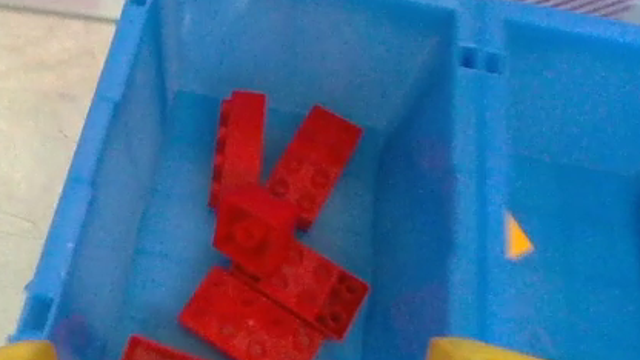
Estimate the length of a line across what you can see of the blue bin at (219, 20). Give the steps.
True size ≈ 14.9 cm
Edges: (56, 213), (478, 294)
Apparent size = √((478 − 56)² + (294 − 213)²) = 430 px
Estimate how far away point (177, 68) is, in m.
0.335
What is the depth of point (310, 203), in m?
0.314
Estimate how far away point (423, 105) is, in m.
0.284
